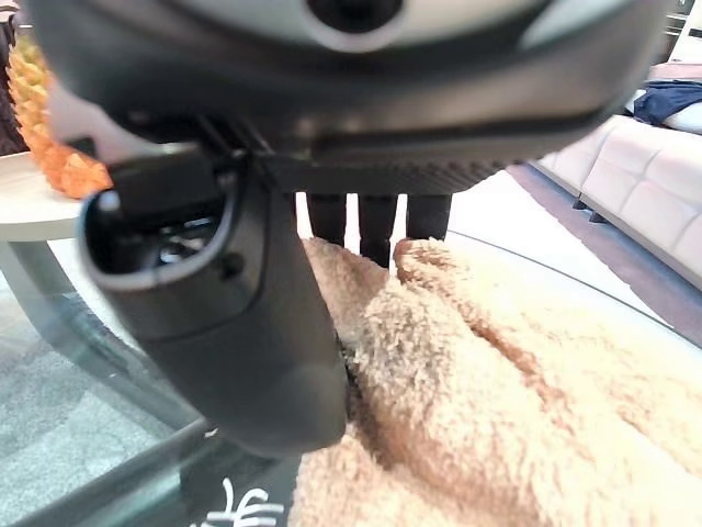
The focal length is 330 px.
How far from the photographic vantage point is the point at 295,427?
0.080m

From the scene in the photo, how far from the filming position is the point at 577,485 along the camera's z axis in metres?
0.077

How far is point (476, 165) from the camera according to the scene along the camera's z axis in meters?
0.065

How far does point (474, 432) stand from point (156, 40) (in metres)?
0.094

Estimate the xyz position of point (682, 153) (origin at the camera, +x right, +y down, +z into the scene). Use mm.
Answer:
(972, -350, 944)

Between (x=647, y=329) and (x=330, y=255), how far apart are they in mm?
158

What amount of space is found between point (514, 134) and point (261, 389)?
6.8cm

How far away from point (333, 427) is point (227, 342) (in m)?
0.040

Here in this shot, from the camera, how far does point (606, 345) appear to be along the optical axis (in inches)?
3.51

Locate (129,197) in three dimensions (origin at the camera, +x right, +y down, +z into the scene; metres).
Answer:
(-0.036, -0.013, 0.055)

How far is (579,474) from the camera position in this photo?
0.078m

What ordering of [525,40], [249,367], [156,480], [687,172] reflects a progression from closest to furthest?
[525,40], [249,367], [156,480], [687,172]

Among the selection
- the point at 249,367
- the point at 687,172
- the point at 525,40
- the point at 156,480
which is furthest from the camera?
the point at 687,172

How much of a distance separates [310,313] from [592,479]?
7.8cm

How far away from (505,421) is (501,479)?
1.3cm

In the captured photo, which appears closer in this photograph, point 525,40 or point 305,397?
point 525,40

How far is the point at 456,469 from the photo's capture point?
3.08 inches

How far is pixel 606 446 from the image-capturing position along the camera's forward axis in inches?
3.17

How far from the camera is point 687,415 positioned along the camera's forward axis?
0.271ft

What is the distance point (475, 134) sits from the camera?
0.054 metres

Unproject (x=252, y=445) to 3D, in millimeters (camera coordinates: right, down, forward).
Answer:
(-23, 42, 80)

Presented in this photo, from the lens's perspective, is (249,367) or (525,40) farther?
(249,367)

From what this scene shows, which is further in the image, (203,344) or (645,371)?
(645,371)
